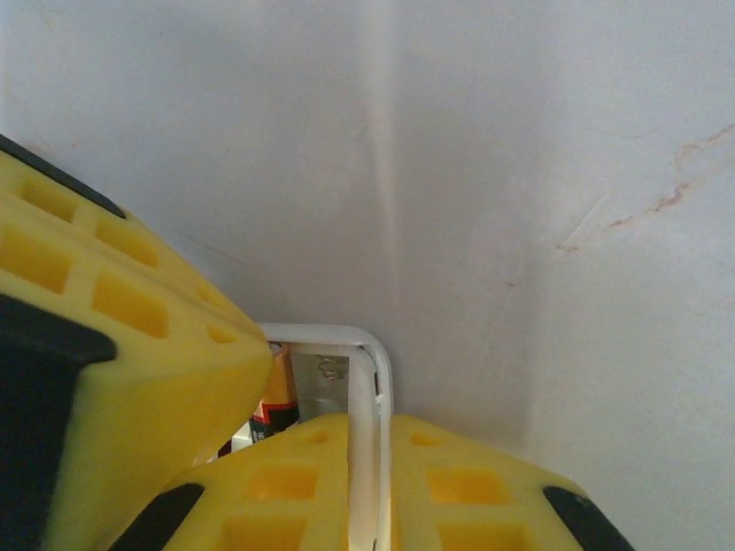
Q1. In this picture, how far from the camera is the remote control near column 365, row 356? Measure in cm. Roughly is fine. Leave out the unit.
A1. 9

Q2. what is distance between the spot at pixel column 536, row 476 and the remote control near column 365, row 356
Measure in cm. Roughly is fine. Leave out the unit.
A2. 4

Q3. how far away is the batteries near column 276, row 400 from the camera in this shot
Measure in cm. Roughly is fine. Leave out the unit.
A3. 9

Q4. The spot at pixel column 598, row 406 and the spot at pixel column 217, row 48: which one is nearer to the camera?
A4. spot at pixel column 598, row 406

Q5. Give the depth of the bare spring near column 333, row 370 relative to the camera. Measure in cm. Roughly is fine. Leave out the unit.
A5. 9

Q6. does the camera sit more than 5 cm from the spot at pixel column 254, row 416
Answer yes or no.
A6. Yes

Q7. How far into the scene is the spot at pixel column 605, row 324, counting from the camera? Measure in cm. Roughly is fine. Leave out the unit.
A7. 8

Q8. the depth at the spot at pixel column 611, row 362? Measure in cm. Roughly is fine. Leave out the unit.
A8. 8

